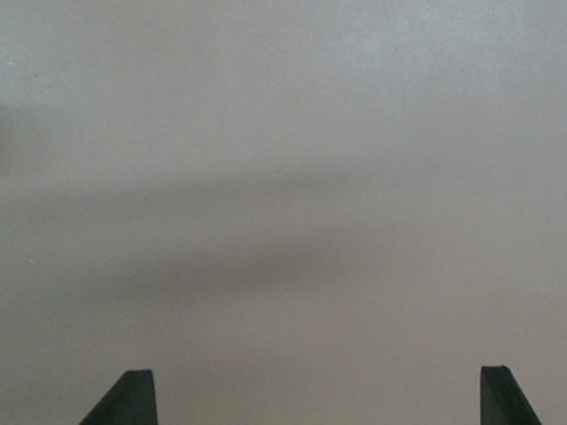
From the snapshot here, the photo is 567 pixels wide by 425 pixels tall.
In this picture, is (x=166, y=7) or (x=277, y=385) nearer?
(x=166, y=7)

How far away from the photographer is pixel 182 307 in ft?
2.243

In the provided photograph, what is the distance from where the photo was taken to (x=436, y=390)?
2.199 feet

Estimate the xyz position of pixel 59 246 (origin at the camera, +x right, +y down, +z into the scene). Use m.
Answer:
(-0.259, 0.038, 0.685)

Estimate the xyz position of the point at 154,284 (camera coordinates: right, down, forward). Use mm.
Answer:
(-149, 84, 681)

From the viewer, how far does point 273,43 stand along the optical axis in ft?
1.971

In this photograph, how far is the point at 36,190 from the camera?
2.206ft

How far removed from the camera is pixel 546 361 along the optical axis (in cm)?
64.6

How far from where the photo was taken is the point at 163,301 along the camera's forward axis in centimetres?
68.5

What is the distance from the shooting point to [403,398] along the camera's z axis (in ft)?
2.224

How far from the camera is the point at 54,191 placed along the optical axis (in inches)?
26.38

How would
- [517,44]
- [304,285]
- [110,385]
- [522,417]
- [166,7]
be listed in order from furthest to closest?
[110,385]
[304,285]
[166,7]
[517,44]
[522,417]

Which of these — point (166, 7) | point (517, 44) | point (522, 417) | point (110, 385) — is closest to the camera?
point (522, 417)

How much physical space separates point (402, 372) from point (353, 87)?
34.7 cm

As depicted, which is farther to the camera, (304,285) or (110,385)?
(110,385)

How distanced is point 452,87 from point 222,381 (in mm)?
444

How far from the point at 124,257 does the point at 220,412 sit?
0.736 ft

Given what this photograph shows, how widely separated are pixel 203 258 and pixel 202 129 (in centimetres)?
15.2

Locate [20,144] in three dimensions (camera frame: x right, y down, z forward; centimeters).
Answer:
(-29.5, -7.8, 66.2)

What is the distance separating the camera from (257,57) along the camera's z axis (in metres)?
0.607

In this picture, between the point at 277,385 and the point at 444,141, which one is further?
the point at 277,385

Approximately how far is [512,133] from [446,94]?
87 mm

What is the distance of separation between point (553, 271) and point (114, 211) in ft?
1.692
